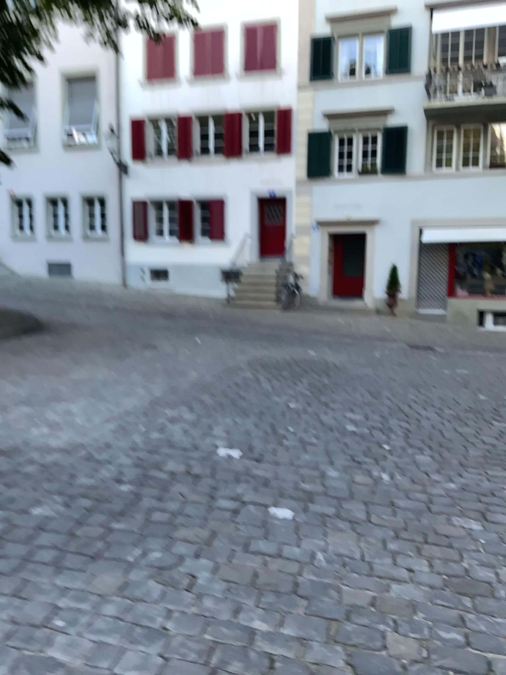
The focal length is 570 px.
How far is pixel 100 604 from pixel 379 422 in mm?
3189

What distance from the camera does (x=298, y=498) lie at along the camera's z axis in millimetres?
3086

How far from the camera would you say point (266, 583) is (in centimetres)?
225

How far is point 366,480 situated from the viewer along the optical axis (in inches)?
135

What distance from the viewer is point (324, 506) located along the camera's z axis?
3008 mm

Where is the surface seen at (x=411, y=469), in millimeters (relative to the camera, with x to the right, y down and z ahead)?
(1028, 899, 3658)

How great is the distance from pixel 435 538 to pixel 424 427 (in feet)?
6.65

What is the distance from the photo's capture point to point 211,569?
232 centimetres

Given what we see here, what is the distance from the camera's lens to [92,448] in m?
3.67

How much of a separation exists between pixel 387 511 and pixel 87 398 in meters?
2.88

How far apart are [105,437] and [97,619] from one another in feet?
6.60

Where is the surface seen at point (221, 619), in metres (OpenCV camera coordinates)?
(-0.11, 1.03, 2.01)

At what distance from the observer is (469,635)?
2.01 meters

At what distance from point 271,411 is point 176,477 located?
5.81 feet

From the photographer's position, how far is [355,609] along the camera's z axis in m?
2.13

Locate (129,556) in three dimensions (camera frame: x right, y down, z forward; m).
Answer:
(-0.52, 0.95, 2.38)

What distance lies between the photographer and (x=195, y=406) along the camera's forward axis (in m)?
4.91
